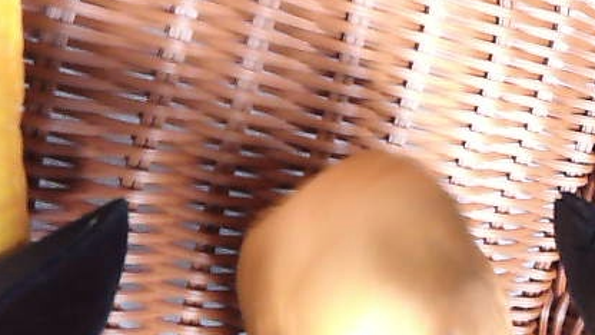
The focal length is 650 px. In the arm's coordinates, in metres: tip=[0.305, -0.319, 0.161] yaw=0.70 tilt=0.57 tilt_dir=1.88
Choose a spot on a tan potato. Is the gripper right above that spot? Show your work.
Tan potato: at (372, 307)
Going straight down, the gripper lands at: (343, 217)
Error right in the image ≈ 0.003 m
Error up in the image ≈ -0.017 m
Image right, in the arm's axes = (cos(yaw), sin(yaw)) = (cos(0.70), sin(0.70)) = (0.765, 0.644)
Image up, in the arm's axes = (-sin(yaw), cos(yaw)) = (-0.644, 0.765)
Move = error right * image right + error up * image up = 0.003 * (0.765, 0.644) + (-0.017) * (-0.644, 0.765) = (0.013, -0.011) m
Target = tip + move = (0.305, -0.319) + (0.013, -0.011) = (0.318, -0.330) m
Distance to move = sqrt(0.013^2 + (-0.011)^2) = 0.017 m
Lined up (within 0.02 m)? 0.017 < 0.02, so yes
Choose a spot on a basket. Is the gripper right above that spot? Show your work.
Basket: at (535, 2)
Going straight down, the gripper lands at: (343, 217)
Error right in the image ≈ 0.069 m
Error up in the image ≈ 0.061 m
Image right, in the arm's axes = (cos(yaw), sin(yaw)) = (cos(0.70), sin(0.70)) = (0.765, 0.644)
Image up, in the arm's axes = (-sin(yaw), cos(yaw)) = (-0.644, 0.765)
Move = error right * image right + error up * image up = 0.069 * (0.765, 0.644) + 0.061 * (-0.644, 0.765) = (0.014, 0.091) m
Target = tip + move = (0.305, -0.319) + (0.014, 0.091) = (0.319, -0.228) m
Distance to move = sqrt(0.014^2 + 0.091^2) = 0.092 m
Lined up (within 0.02 m)? 0.092 >= 0.02, so no
